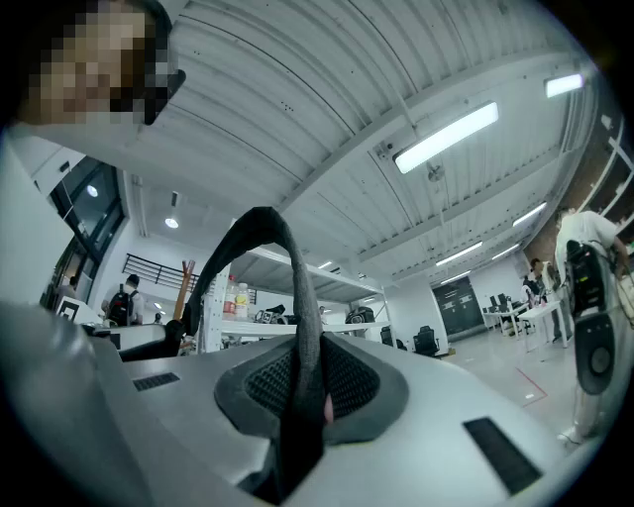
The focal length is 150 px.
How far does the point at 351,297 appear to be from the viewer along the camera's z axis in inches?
78.35

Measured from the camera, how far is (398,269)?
4041 mm

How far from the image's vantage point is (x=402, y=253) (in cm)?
315.6

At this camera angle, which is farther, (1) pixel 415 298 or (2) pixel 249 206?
(1) pixel 415 298

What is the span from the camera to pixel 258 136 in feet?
3.51

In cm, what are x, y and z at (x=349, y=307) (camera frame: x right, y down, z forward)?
(48.9, 84.2, 227.8)

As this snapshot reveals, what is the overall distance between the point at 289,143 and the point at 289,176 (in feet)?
1.20

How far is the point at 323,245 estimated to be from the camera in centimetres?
263.7

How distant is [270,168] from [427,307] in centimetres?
570.6

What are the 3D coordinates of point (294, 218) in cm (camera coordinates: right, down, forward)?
(-32.7, -50.0, 202.2)

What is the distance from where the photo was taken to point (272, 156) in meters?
1.27

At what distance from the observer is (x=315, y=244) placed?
2.59m

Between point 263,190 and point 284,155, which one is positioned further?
point 263,190

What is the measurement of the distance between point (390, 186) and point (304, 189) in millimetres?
1089

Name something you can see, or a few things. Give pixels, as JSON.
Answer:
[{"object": "strap", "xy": [262, 233]}]

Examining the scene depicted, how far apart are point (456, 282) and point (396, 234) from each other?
4.03m

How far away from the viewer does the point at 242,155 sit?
119.6 cm

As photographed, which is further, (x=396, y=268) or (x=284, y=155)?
(x=396, y=268)
